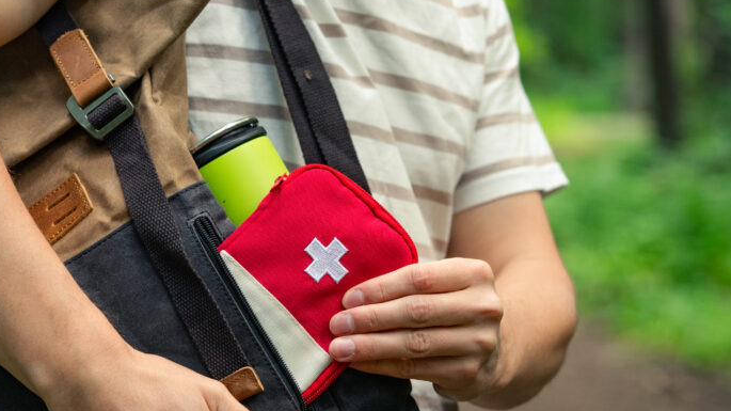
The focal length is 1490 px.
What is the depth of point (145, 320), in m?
0.951
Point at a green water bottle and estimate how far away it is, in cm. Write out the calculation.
Pixel: (238, 166)
Edge pixels: (234, 122), (242, 221)
Apparent span = sqrt((242 - 234)^2 + (221 - 122)^2) = 99 px
True span: about 6.7 cm
Distance = focal length * true span / apparent span = 1490 * 6.7 / 99 = 100.8 cm
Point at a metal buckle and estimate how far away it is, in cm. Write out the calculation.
Pixel: (94, 105)
Edge pixels: (74, 119), (132, 104)
Apparent span = sqrt((132 - 74)^2 + (119 - 104)^2) = 60 px
True span: about 3.9 cm
Distance = focal length * true span / apparent span = 1490 * 3.9 / 60 = 96.8 cm
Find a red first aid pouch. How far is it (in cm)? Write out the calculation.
Pixel: (311, 263)
Edge pixels: (297, 388), (336, 171)
Apparent span = sqrt((336 - 297)^2 + (388 - 171)^2) = 220 px
True span: about 14.4 cm
Distance = focal length * true span / apparent span = 1490 * 14.4 / 220 = 97.5 cm
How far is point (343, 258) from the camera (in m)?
0.984
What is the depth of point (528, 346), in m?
1.143
